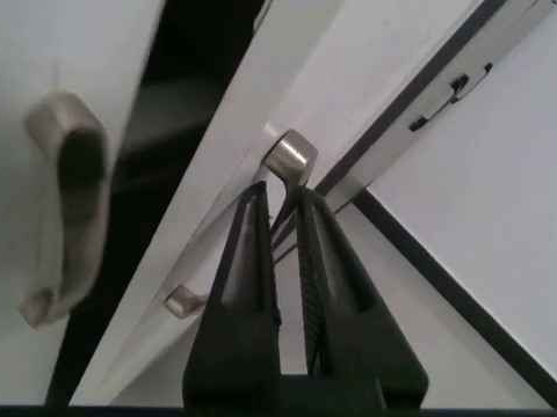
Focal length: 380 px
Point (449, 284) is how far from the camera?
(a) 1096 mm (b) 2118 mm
(a) 1096 mm
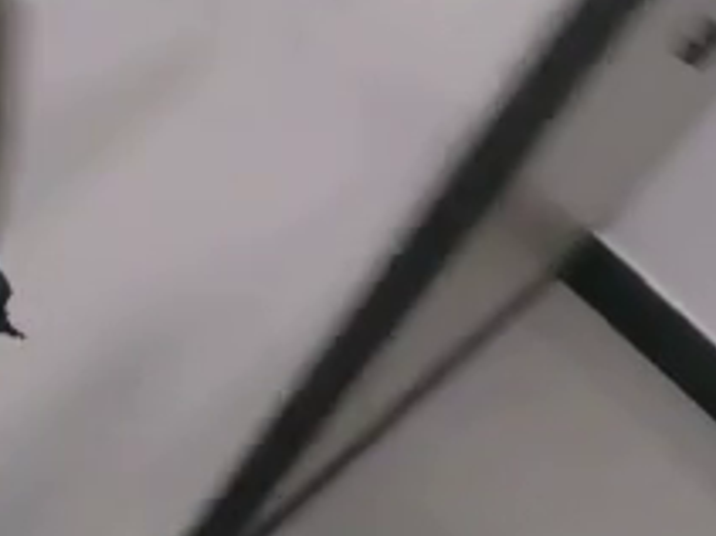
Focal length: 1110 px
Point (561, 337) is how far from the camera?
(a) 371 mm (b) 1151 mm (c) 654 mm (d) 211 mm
(b) 1151 mm
